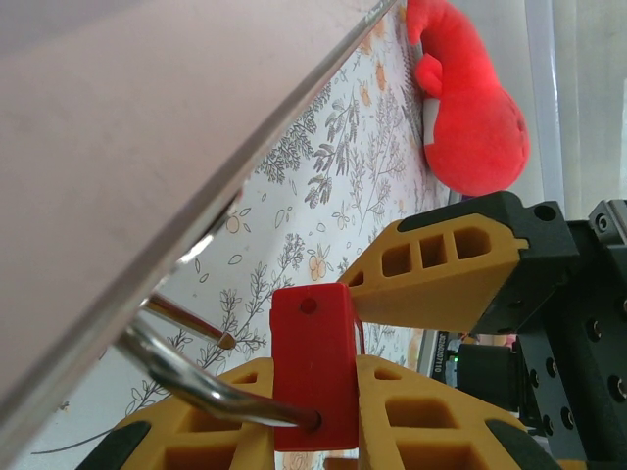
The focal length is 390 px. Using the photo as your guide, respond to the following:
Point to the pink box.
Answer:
(138, 147)

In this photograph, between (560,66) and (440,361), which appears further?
(560,66)

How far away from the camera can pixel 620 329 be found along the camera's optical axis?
0.10m

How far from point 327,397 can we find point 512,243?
0.07m

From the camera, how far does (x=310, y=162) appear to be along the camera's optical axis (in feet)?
0.69

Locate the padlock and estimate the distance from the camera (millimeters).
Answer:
(312,372), 89 millimeters

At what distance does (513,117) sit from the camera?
0.36 m

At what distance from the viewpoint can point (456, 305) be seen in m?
0.13

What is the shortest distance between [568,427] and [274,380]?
0.328 ft

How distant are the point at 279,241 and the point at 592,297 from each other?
0.12 m

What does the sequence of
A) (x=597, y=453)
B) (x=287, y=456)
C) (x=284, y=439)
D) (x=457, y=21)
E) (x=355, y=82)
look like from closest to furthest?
(x=284, y=439) → (x=597, y=453) → (x=287, y=456) → (x=355, y=82) → (x=457, y=21)

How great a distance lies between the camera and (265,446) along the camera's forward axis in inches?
2.49

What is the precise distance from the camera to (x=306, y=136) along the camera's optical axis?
0.686 feet

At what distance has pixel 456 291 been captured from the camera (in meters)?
0.12

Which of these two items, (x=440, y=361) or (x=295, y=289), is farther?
(x=440, y=361)

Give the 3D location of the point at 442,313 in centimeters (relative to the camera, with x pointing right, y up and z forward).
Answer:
(4.7, -2.8, 13.7)

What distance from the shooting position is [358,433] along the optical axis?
81 mm

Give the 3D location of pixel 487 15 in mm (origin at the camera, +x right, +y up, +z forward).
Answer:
(217, 268, 465)

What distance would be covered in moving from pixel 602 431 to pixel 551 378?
2.4 centimetres
